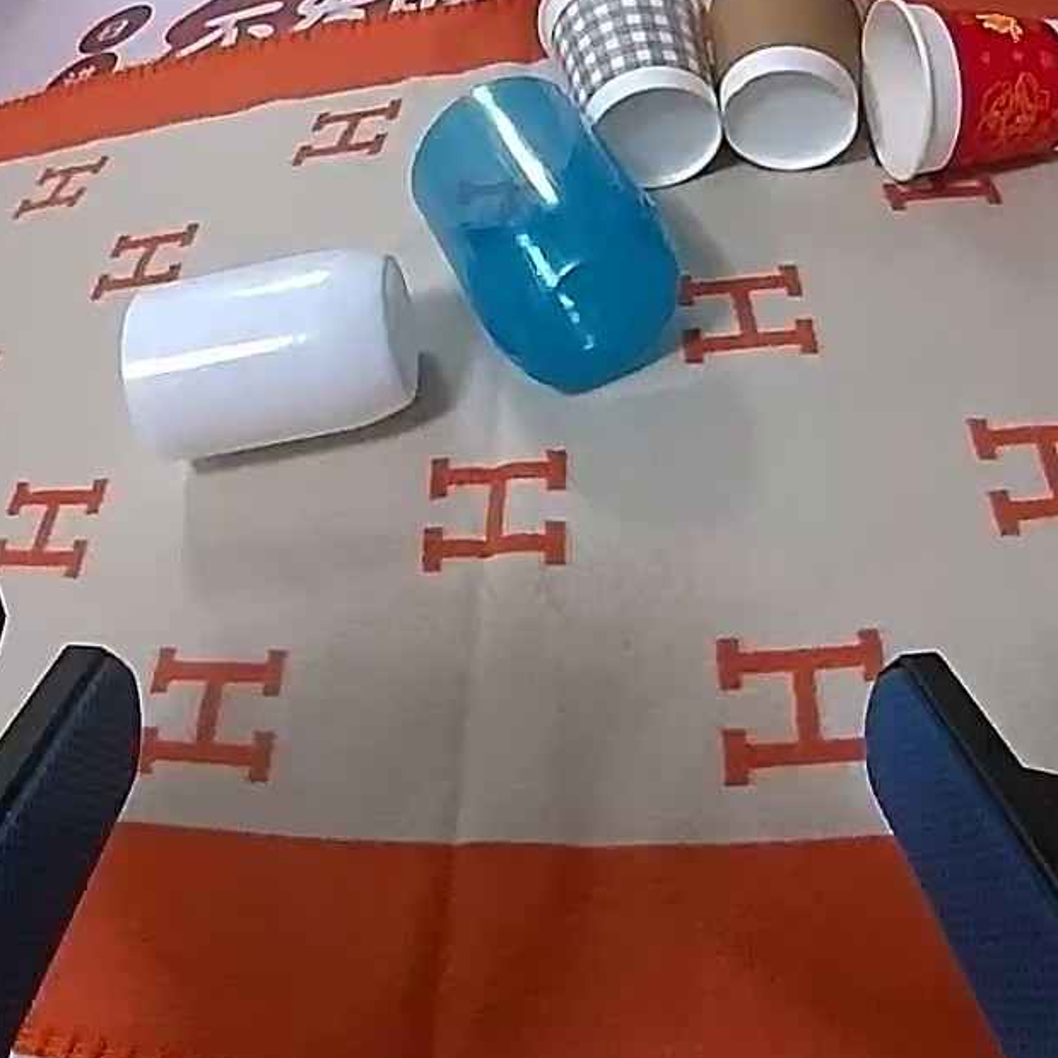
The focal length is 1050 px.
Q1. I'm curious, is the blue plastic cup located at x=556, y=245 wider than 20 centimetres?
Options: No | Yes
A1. No

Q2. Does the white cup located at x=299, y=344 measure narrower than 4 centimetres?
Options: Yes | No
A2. No

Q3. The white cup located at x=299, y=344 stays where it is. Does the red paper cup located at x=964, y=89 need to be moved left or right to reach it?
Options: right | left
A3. left

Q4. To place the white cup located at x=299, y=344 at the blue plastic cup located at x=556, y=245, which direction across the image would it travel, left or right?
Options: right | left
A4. right

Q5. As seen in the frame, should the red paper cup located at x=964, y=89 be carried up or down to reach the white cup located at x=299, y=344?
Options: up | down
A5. down

